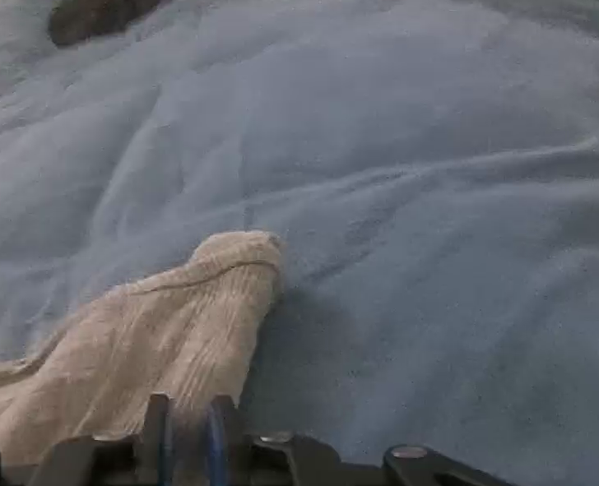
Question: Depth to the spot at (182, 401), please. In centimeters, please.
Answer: 14.2 cm.

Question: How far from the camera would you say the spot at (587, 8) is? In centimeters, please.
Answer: 80.9 cm.

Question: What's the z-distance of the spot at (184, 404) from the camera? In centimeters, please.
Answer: 14.2 cm.

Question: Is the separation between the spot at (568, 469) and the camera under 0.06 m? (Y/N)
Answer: N.

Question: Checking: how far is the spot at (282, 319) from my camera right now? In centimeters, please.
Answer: 20.6 cm.

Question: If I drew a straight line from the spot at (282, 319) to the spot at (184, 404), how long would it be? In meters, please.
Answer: 0.069 m.

